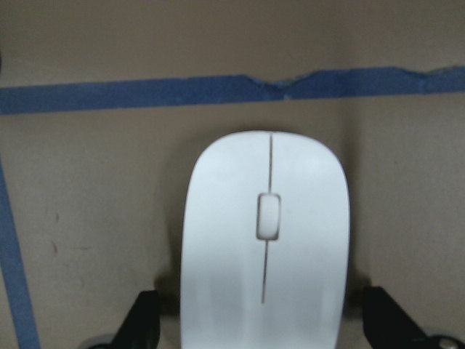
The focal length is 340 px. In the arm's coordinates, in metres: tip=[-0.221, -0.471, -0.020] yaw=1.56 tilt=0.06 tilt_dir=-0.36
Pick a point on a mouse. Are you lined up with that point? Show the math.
Mouse: at (265, 241)
Going straight down, the gripper lands at: (258, 296)
Error right in the image ≈ 0.003 m
Error up in the image ≈ 0.036 m
Image right, in the arm's axes = (cos(yaw), sin(yaw)) = (cos(1.56), sin(1.56)) = (0.011, 1.000)
Image up, in the arm's axes = (-sin(yaw), cos(yaw)) = (-1.000, 0.011)
Move = error right × image right + error up × image up = 0.003 × (0.011, 1.000) + 0.036 × (-1.000, 0.011) = (-0.036, 0.003) m
New position = tip + move = (-0.221, -0.471) + (-0.036, 0.003) = (-0.257, -0.468) m
Length of the move = √((-0.036)² + 0.003²) = 0.036 m
Lined up (within 0.02 m)? 0.036 ≥ 0.02, so no
